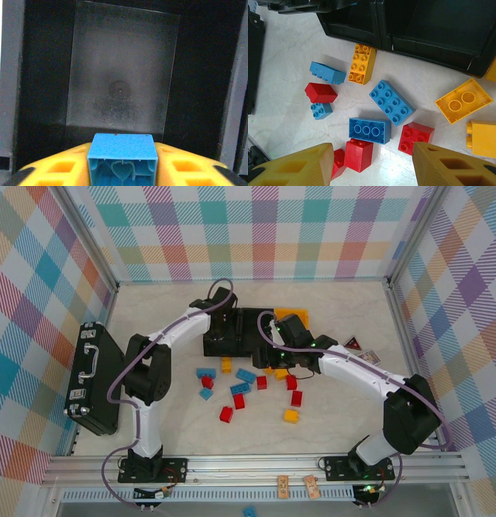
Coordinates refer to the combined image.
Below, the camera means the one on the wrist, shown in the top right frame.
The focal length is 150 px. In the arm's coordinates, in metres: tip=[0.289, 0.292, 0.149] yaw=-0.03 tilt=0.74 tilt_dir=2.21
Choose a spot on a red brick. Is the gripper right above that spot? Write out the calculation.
Red brick: at (416, 137)
Where the gripper would land: (413, 129)
Offset right in the picture ≈ 0.002 m
Offset up in the picture ≈ -0.008 m
Picture right, in the arm's axes = (cos(yaw), sin(yaw)) = (cos(-0.03), sin(-0.03)) = (1.000, -0.030)
Picture up, in the arm's axes = (-sin(yaw), cos(yaw)) = (0.030, 1.000)
Move = offset right × picture right + offset up × picture up = 0.002 × (1.000, -0.030) + (-0.008) × (0.030, 1.000) = (0.002, -0.008) m
Target = tip + move = (0.289, 0.292) + (0.002, -0.008) = (0.291, 0.284) m
Length of the move = √(0.002² + (-0.008)²) = 0.008 m
Lined up (within 0.02 m)? 0.008 < 0.02, so yes
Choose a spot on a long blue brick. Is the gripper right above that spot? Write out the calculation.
Long blue brick: at (392, 102)
Where the gripper would land: (413, 129)
Offset right in the picture ≈ -0.031 m
Offset up in the picture ≈ 0.034 m
Picture right, in the arm's axes = (cos(yaw), sin(yaw)) = (cos(-0.03), sin(-0.03)) = (1.000, -0.030)
Picture up, in the arm's axes = (-sin(yaw), cos(yaw)) = (0.030, 1.000)
Move = offset right × picture right + offset up × picture up = -0.031 × (1.000, -0.030) + 0.034 × (0.030, 1.000) = (-0.030, 0.035) m
Target = tip + move = (0.289, 0.292) + (-0.030, 0.035) = (0.259, 0.327) m
Length of the move = √((-0.030)² + 0.035²) = 0.046 m
Lined up (within 0.02 m)? 0.046 ≥ 0.02, so no
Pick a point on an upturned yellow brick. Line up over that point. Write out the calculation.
Upturned yellow brick: at (463, 100)
Where the gripper would land: (413, 129)
Offset right in the picture ≈ 0.053 m
Offset up in the picture ≈ 0.034 m
Picture right, in the arm's axes = (cos(yaw), sin(yaw)) = (cos(-0.03), sin(-0.03)) = (1.000, -0.030)
Picture up, in the arm's axes = (-sin(yaw), cos(yaw)) = (0.030, 1.000)
Move = offset right × picture right + offset up × picture up = 0.053 × (1.000, -0.030) + 0.034 × (0.030, 1.000) = (0.054, 0.032) m
Target = tip + move = (0.289, 0.292) + (0.054, 0.032) = (0.343, 0.324) m
Length of the move = √(0.054² + 0.032²) = 0.063 m
Lined up before moving (within 0.02 m)? 0.063 ≥ 0.02, so no
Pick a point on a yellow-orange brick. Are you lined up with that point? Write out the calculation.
Yellow-orange brick: at (362, 64)
Where the gripper would land: (413, 129)
Offset right in the picture ≈ -0.081 m
Offset up in the picture ≈ 0.096 m
Picture right, in the arm's axes = (cos(yaw), sin(yaw)) = (cos(-0.03), sin(-0.03)) = (1.000, -0.030)
Picture up, in the arm's axes = (-sin(yaw), cos(yaw)) = (0.030, 1.000)
Move = offset right × picture right + offset up × picture up = -0.081 × (1.000, -0.030) + 0.096 × (0.030, 1.000) = (-0.078, 0.098) m
Target = tip + move = (0.289, 0.292) + (-0.078, 0.098) = (0.211, 0.390) m
Length of the move = √((-0.078)² + 0.098²) = 0.125 m
Lined up (within 0.02 m)? 0.125 ≥ 0.02, so no
